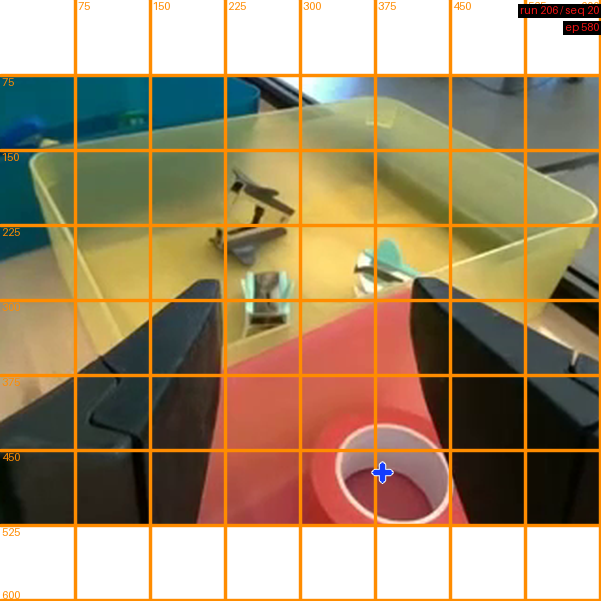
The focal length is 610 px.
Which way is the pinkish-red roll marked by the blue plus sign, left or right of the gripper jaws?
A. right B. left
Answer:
A
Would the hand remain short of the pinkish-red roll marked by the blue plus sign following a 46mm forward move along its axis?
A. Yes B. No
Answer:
A
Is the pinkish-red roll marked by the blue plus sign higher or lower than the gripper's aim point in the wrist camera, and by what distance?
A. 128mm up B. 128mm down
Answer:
B
